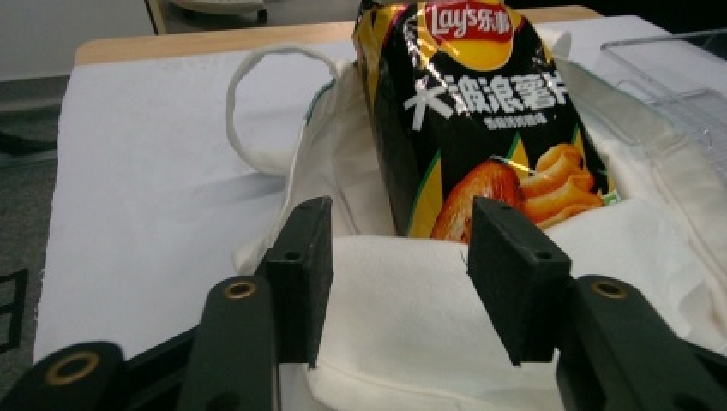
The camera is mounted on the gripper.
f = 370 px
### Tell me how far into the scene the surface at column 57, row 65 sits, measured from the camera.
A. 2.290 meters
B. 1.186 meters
B

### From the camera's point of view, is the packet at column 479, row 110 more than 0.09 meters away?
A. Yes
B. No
A

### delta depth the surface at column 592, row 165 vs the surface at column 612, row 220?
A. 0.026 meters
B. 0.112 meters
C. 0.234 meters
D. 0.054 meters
A

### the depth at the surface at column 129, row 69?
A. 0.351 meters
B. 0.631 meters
A

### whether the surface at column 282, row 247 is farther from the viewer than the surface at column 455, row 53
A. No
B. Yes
A

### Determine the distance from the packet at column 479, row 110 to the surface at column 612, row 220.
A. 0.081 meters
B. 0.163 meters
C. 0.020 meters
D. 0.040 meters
A

